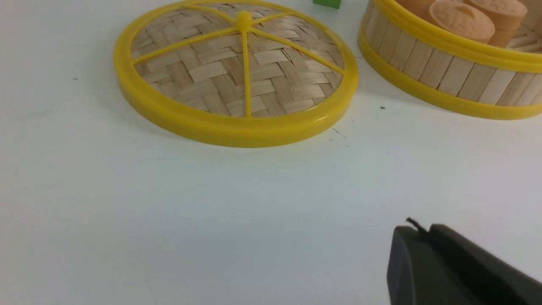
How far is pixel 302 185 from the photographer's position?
27.0 centimetres

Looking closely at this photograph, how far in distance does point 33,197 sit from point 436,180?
0.908ft

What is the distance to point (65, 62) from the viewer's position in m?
0.333

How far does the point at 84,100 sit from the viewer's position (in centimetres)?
30.2

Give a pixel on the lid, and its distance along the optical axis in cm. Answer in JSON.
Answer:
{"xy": [237, 72], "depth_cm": 30.9}

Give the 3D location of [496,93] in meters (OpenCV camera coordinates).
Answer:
(0.200, -0.057, 0.344)

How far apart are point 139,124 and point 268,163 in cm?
10.2

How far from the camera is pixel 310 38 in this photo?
36.9 cm

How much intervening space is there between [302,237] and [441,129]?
18.1 centimetres

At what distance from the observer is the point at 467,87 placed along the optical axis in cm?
34.4

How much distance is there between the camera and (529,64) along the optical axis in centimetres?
32.1

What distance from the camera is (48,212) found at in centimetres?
22.7

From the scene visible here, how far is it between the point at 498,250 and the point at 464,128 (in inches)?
5.12

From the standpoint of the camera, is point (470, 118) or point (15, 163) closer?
point (15, 163)

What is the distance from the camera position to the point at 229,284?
0.691 feet

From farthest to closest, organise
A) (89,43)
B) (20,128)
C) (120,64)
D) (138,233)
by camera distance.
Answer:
(89,43) > (120,64) > (20,128) > (138,233)

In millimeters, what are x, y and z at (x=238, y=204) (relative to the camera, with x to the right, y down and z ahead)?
(-23, 31, 249)

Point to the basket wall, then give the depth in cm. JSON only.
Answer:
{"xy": [444, 72], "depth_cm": 34.4}

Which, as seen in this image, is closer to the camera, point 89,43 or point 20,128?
point 20,128
